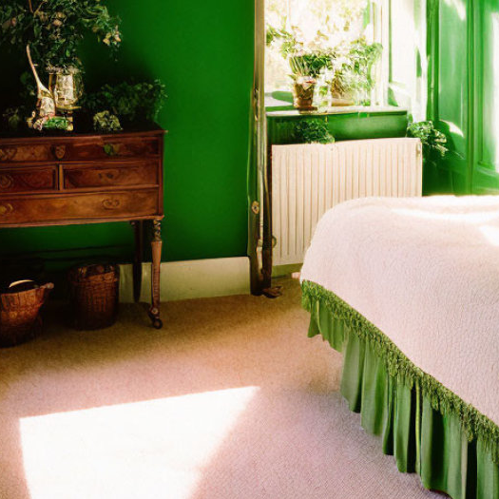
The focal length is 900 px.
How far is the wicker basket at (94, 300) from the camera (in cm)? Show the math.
Edges: (94, 264), (93, 330)
Real span ≈ 30.1 cm
Span in the image = √((94 - 93)² + (330 - 264)²) = 66 px
Distance = focal length · real span / span in the image = 900 · 30.1 / 66 = 410.5 cm
